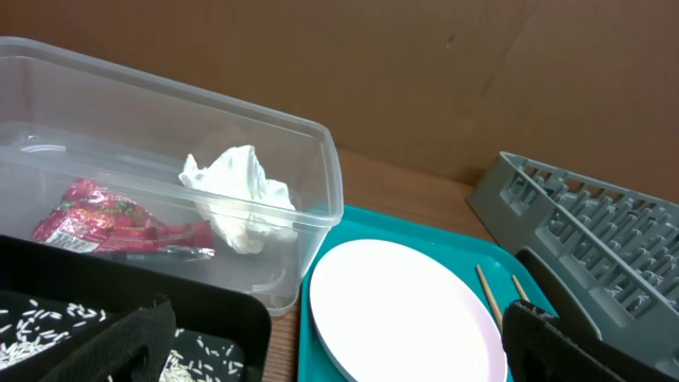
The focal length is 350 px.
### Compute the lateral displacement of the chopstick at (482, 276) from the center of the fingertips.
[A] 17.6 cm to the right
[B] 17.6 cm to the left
[A] 17.6 cm to the right

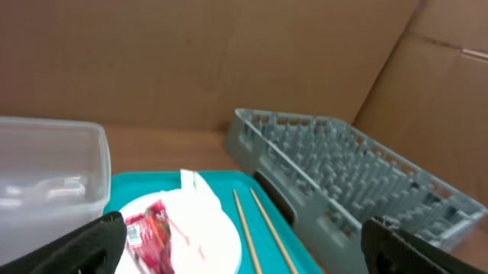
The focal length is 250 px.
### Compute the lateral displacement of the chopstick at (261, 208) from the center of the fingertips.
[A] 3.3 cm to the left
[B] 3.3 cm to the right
[B] 3.3 cm to the right

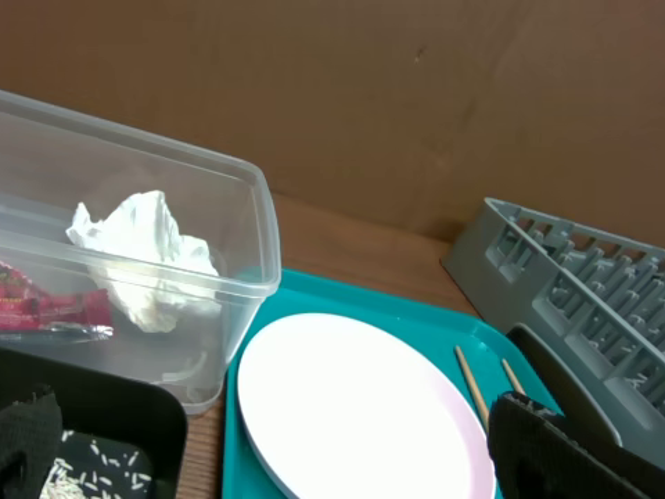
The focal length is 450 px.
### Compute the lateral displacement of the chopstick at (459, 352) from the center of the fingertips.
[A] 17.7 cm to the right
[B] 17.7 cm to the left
[A] 17.7 cm to the right

